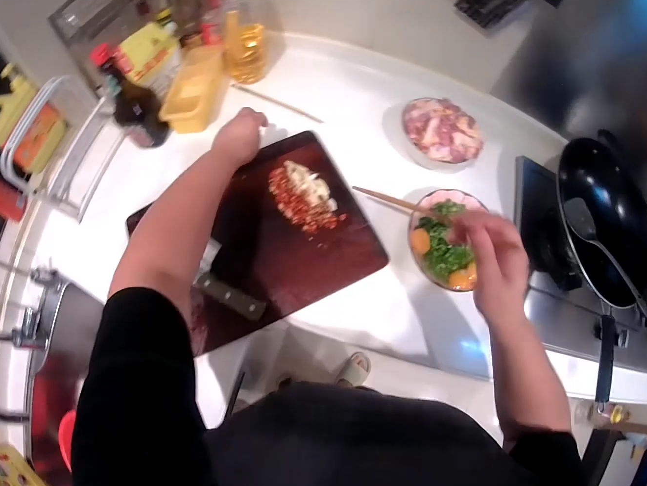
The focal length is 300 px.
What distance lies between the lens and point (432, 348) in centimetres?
44.9

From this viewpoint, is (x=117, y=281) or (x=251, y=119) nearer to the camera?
(x=117, y=281)

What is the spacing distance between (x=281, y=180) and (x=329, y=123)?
17.9 centimetres

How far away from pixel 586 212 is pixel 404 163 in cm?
41.8

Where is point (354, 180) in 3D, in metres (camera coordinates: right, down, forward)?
(0.054, -0.110, 0.522)

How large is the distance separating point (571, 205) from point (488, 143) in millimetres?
231

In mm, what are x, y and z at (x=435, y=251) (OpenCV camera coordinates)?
(177, 13, 456)

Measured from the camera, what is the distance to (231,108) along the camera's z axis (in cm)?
57.5

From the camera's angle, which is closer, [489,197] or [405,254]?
[405,254]

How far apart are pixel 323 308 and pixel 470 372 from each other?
0.913 ft

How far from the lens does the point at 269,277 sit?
1.472 feet

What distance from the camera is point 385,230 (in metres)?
0.485

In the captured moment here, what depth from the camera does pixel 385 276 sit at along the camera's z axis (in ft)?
1.576

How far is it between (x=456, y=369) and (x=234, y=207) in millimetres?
462

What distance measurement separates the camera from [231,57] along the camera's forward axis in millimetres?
530

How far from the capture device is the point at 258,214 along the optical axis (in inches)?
19.16

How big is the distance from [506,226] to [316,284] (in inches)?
11.73

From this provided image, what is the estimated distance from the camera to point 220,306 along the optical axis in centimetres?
42.9

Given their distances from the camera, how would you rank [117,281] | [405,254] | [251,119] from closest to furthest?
1. [117,281]
2. [251,119]
3. [405,254]

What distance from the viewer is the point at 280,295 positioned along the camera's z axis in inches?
17.62

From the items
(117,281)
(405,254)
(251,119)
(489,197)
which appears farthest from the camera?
(489,197)

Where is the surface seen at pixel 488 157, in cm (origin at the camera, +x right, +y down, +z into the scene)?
(35.2, -18.5, 56.1)

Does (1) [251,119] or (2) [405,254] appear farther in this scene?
(2) [405,254]
